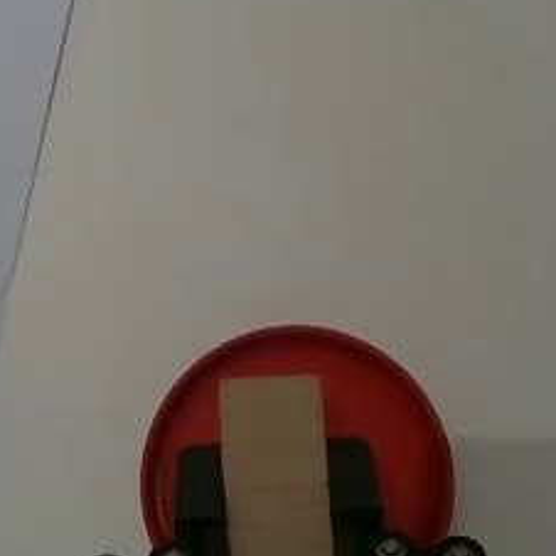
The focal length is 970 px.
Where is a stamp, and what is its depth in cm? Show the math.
Position in the image: (276, 512)
Opposite edges: (228, 523), (331, 517)
Apparent span = √((331 - 228)² + (523 - 517)²) = 103 px
True span ≈ 1.7 cm
Depth = focal length · true span / apparent span = 970 · 1.7 / 103 = 16.0 cm
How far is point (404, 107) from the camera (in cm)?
23.6
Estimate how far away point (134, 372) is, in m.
0.21
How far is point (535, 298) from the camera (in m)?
0.22
